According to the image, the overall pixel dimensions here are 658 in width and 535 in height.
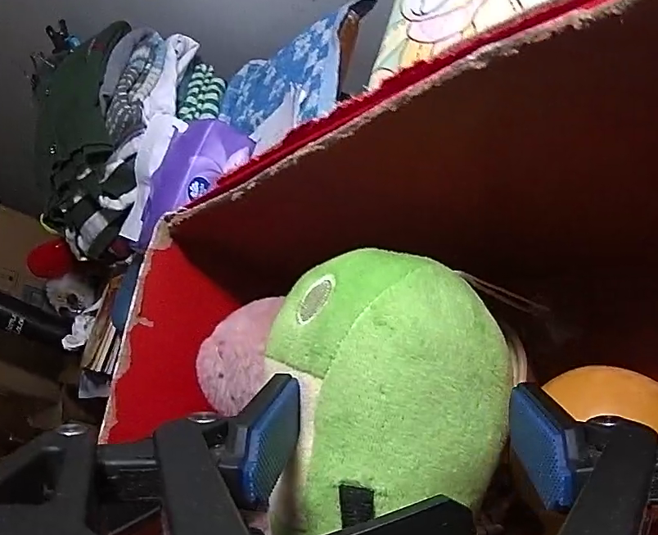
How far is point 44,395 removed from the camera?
1.121 m

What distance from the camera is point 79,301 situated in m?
0.978

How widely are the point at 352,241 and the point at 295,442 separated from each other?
0.113 metres

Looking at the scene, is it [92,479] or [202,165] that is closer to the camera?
[92,479]

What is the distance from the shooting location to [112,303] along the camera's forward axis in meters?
0.789

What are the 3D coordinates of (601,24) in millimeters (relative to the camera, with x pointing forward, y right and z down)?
(112, 56, -51)

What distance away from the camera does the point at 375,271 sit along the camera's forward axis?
0.483ft

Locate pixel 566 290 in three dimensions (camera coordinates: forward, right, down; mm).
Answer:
(222, 91, 9)

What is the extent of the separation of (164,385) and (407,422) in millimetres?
162

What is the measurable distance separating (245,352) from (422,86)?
0.127m

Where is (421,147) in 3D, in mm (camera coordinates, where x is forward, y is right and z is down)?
(170, 26, -34)

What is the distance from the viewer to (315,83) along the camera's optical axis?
562 mm

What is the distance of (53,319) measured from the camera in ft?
3.055

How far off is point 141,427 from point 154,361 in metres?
0.030

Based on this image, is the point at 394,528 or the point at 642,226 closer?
the point at 394,528

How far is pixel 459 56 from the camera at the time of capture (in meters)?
0.145

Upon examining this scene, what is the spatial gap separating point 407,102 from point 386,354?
0.066m

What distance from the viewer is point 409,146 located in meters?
0.172

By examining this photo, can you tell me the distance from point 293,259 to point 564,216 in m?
0.120

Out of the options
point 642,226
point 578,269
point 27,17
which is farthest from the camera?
point 27,17

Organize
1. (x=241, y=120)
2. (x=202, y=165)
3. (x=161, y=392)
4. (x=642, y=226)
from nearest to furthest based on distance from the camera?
1. (x=642, y=226)
2. (x=161, y=392)
3. (x=202, y=165)
4. (x=241, y=120)

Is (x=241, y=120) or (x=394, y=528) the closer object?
(x=394, y=528)

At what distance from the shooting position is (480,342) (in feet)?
0.461
